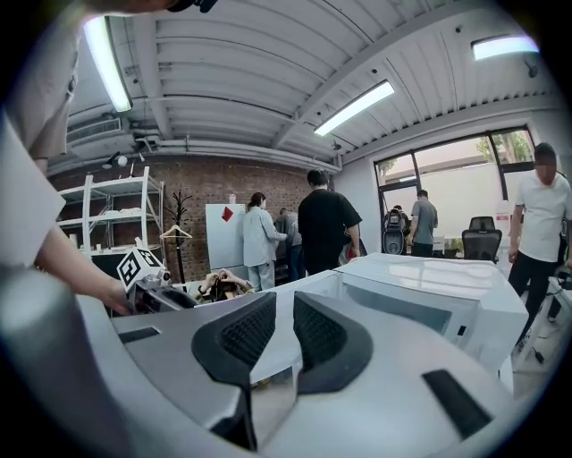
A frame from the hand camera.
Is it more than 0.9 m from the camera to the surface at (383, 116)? Yes
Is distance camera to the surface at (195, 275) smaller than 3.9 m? Yes
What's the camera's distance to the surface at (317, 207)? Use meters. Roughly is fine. 1.2 m
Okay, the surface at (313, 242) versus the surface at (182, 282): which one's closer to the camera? The surface at (313, 242)
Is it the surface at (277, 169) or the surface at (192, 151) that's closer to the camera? The surface at (192, 151)
